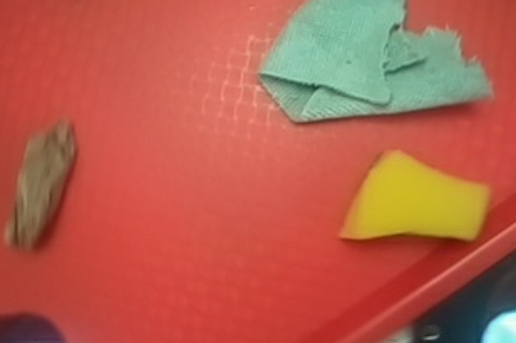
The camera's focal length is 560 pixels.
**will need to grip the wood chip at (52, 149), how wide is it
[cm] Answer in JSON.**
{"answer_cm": 2}

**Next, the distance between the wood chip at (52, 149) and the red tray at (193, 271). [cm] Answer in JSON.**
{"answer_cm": 9}

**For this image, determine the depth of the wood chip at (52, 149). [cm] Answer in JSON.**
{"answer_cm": 26}

